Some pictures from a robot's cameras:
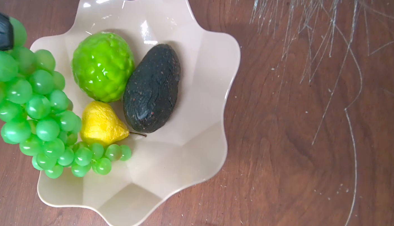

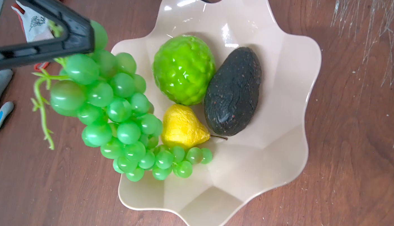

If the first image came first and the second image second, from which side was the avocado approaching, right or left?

Left

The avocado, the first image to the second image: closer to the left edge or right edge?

Right edge

